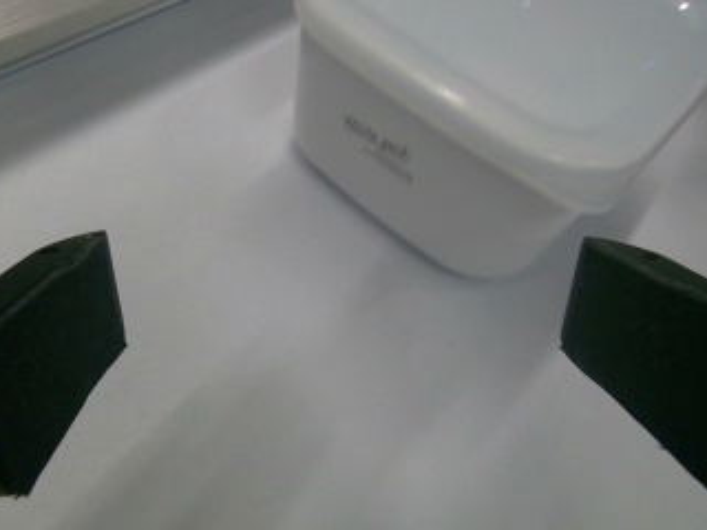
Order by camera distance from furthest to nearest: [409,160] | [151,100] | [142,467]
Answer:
1. [151,100]
2. [409,160]
3. [142,467]

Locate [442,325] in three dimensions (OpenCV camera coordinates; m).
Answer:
(0.029, 0.020, 0.161)

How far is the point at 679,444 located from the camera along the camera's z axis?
76 mm

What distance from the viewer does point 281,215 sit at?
17.2cm

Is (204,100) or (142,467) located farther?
(204,100)

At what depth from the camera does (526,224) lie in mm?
139

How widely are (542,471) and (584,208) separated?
0.075m

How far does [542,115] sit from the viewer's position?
0.402ft

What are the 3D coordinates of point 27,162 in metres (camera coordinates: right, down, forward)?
(-0.118, -0.037, 0.162)

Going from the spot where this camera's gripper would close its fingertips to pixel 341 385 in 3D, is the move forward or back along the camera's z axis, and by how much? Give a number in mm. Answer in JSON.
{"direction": "forward", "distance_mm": 35}

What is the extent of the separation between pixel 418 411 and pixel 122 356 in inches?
3.46

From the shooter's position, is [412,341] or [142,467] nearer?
[142,467]

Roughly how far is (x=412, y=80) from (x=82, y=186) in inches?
4.70

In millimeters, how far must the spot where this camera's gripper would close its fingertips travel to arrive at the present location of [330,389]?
53

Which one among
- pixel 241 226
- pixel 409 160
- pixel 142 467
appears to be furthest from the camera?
pixel 241 226

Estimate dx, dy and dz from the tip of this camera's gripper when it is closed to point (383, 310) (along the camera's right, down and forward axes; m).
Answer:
(0.015, 0.019, 0.052)

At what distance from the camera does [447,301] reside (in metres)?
0.167

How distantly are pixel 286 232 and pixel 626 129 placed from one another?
0.104 meters

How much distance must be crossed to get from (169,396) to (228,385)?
0.055 feet

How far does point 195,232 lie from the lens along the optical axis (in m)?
0.161

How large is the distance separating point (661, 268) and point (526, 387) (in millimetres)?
82

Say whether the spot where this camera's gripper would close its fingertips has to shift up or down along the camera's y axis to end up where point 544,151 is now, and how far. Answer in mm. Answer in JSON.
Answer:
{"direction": "up", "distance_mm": 22}

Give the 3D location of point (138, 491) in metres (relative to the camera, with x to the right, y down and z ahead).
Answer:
(-0.054, 0.057, 0.116)

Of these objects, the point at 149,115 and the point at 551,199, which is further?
the point at 149,115

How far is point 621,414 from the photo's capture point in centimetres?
15.6

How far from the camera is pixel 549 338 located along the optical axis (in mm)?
167

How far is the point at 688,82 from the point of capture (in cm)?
14.5
